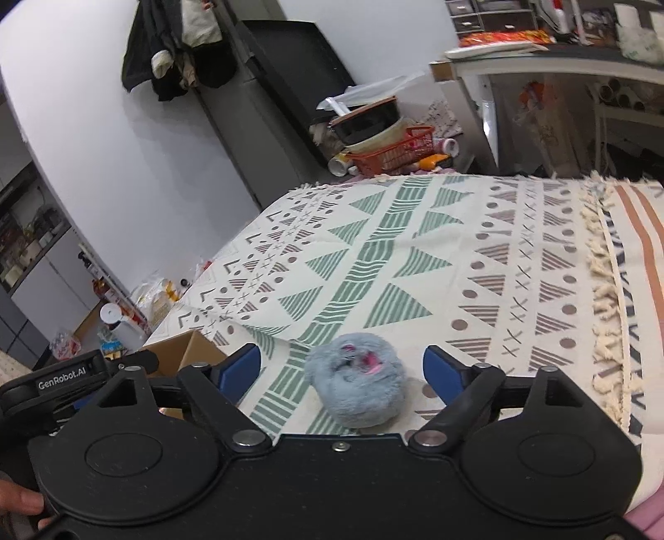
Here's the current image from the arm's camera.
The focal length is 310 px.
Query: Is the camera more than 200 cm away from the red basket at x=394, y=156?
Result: No
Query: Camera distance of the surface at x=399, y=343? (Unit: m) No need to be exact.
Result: Approx. 0.33 m
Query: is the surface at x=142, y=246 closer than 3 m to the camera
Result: Yes
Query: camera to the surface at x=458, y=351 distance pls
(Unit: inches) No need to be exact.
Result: Approx. 12 in
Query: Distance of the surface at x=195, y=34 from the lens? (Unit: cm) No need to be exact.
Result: Approx. 84 cm
